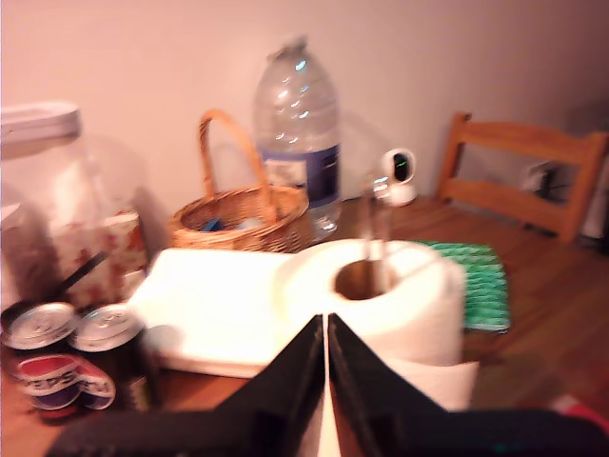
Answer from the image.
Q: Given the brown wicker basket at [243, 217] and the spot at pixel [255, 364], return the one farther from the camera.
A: the brown wicker basket at [243, 217]
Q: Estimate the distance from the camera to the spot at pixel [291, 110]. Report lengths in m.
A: Estimated at 0.692 m.
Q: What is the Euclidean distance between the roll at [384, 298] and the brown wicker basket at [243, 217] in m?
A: Roughly 0.537 m in a straight line.
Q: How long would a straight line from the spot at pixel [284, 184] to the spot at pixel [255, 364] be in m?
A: About 0.363 m.
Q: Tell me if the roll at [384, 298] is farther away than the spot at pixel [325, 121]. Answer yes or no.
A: No.
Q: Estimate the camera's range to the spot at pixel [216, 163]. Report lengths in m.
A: Approximately 0.779 m.
